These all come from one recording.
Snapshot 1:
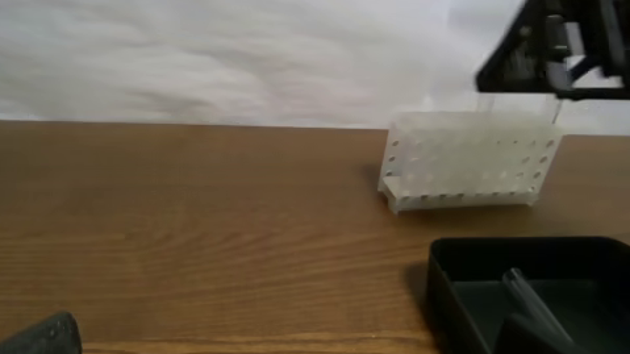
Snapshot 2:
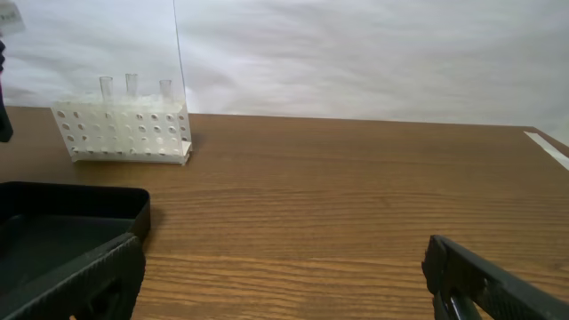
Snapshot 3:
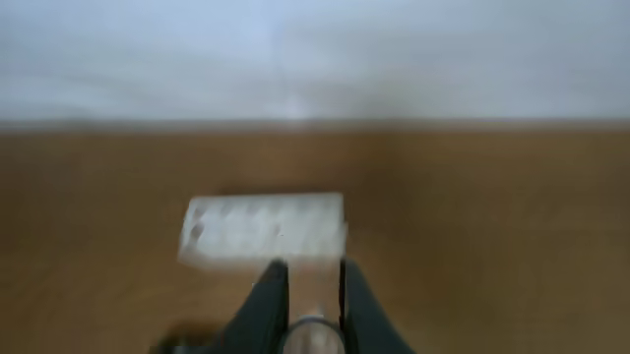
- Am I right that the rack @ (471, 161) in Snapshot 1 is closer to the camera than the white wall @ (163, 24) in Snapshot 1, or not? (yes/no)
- Yes
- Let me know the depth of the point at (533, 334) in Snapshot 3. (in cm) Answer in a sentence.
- From the lens, the point at (533, 334) in Snapshot 3 is about 35.7 cm away.
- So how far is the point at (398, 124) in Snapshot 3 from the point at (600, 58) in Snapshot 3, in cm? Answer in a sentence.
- The distance separating the point at (398, 124) in Snapshot 3 and the point at (600, 58) in Snapshot 3 is roughly 26.4 cm.
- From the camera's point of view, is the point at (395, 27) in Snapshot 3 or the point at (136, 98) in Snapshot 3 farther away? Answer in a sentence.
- Measured from the camera, the farther of the point at (136, 98) in Snapshot 3 and the point at (395, 27) in Snapshot 3 is the point at (136, 98) in Snapshot 3.
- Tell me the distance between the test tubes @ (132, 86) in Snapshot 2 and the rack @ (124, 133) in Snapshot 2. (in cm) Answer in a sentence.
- The vector from the test tubes @ (132, 86) in Snapshot 2 to the rack @ (124, 133) in Snapshot 2 has a length of 20.4 cm.
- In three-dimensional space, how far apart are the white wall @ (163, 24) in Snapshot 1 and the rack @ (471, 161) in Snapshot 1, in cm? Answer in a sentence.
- The white wall @ (163, 24) in Snapshot 1 and the rack @ (471, 161) in Snapshot 1 sit about 41.3 cm from each other.
